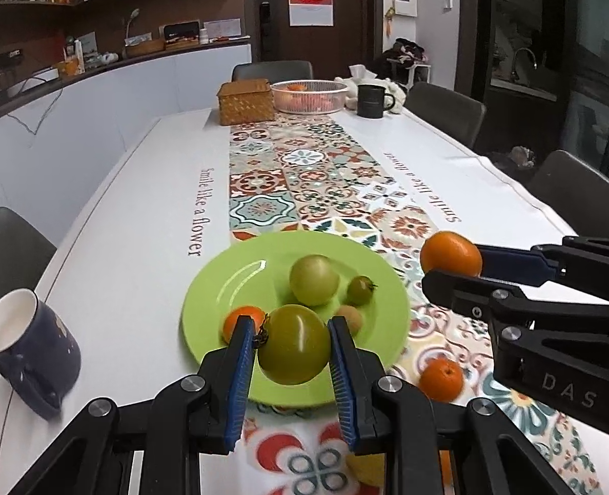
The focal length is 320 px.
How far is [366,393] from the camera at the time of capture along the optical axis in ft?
0.255

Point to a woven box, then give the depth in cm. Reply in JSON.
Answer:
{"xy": [244, 102], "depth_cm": 81.1}

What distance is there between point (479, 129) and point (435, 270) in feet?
2.547

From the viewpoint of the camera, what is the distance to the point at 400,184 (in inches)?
20.97

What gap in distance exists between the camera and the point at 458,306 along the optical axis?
0.428 ft

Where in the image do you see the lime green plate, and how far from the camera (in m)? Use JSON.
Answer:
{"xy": [223, 302], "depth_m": 0.310}

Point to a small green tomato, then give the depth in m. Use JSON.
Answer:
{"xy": [360, 290], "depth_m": 0.300}

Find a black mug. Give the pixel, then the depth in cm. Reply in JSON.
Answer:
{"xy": [371, 101], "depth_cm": 85.2}

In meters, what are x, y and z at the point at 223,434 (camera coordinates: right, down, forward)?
(-0.019, 0.045, 0.064)

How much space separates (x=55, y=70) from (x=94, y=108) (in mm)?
410

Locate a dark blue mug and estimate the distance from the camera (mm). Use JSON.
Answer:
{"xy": [31, 351], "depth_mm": 177}

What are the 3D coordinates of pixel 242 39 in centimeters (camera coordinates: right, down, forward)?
(-37.6, -130.4, 163.4)

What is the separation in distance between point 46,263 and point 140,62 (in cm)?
167.1

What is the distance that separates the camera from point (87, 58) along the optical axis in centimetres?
145.9

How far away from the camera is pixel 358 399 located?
0.248 feet

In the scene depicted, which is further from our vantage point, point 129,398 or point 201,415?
point 129,398

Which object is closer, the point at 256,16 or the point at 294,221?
the point at 294,221

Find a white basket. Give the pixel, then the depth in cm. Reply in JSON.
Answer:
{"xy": [308, 96], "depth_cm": 85.8}

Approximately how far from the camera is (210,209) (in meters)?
0.474

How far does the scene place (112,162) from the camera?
1.540m

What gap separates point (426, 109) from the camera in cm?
90.1

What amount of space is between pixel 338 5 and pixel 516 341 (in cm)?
257.6

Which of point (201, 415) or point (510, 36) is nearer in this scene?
point (201, 415)
